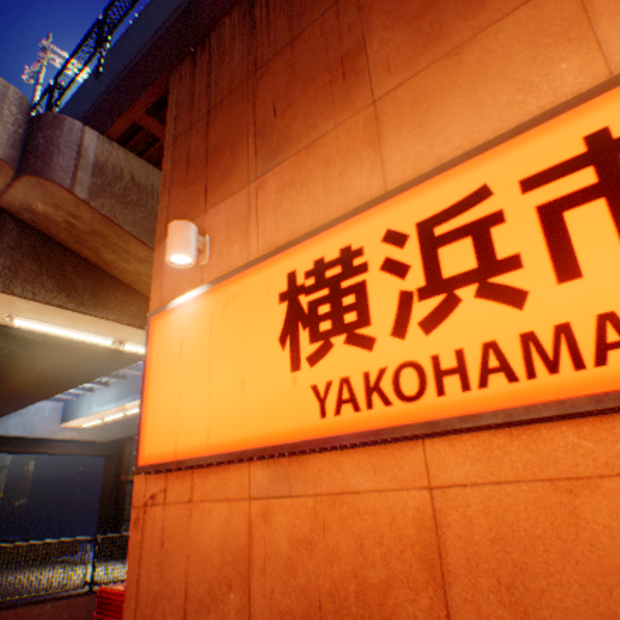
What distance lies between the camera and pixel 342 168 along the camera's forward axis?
12.5 ft

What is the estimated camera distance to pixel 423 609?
8.09 ft

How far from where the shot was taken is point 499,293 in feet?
8.11

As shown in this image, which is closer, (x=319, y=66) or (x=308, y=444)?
(x=308, y=444)

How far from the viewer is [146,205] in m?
8.47

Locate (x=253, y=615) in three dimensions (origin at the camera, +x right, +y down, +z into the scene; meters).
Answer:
(-0.40, 2.17, 3.18)

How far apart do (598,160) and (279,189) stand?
269cm

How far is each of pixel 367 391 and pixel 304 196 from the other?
1994 millimetres

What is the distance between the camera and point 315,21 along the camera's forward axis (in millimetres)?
4672

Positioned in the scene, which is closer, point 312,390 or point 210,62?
point 312,390

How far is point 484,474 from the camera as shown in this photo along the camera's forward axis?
2455 mm

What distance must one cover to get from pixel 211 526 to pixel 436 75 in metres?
3.98

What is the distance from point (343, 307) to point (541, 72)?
6.39 feet

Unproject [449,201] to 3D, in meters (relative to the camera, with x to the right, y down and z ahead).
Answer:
(0.87, -0.68, 2.83)

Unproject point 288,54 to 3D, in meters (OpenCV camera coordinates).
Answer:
(-0.23, -2.74, 4.83)

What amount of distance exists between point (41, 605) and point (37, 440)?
1985 centimetres

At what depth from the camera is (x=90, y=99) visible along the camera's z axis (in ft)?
30.7

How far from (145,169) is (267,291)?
6.28 meters

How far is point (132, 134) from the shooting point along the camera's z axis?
8.77 m

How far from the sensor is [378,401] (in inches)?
109

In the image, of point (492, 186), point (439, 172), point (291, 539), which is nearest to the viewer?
point (492, 186)

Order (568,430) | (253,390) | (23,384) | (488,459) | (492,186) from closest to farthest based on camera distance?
1. (568,430)
2. (488,459)
3. (492,186)
4. (253,390)
5. (23,384)

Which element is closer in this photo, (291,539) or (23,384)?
(291,539)
